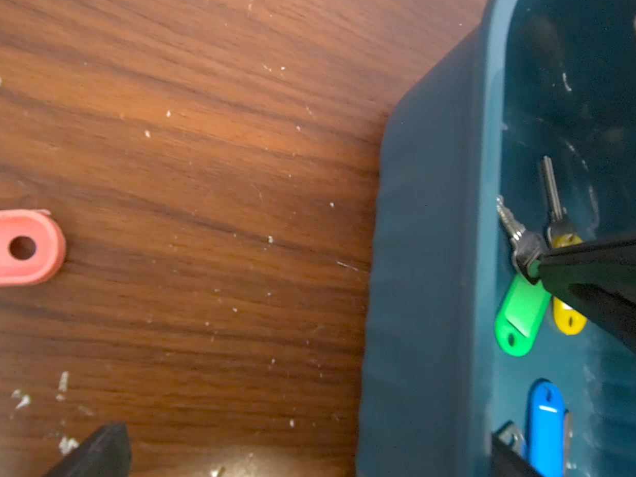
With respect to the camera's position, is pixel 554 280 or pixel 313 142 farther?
pixel 554 280

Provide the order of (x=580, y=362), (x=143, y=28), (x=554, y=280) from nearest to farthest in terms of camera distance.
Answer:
(x=143, y=28), (x=554, y=280), (x=580, y=362)

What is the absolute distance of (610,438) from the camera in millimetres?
187

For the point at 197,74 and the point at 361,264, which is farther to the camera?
the point at 361,264

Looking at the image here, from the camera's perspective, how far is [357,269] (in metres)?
0.144

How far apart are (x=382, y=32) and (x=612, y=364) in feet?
0.636

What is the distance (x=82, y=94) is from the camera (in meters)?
0.104

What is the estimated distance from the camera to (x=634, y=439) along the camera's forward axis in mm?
180

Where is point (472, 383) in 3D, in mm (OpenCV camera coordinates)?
(33, 29, 79)

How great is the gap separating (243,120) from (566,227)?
0.175 m

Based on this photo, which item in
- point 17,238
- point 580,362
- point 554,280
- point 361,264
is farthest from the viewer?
point 580,362

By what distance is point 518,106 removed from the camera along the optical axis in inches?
6.95

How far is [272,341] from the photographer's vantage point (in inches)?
4.94

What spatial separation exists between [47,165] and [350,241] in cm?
10.9

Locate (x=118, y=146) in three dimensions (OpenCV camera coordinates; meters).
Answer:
(-0.066, -0.028, 0.107)

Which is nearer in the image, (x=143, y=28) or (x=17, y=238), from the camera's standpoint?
(x=17, y=238)

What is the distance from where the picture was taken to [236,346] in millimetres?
119

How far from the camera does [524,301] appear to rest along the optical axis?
17.7 centimetres

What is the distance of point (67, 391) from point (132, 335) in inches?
0.87

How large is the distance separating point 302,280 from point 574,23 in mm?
129

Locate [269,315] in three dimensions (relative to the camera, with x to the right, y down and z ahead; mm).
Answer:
(-18, 26, 125)

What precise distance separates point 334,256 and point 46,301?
0.098 metres

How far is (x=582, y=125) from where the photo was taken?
18.7cm
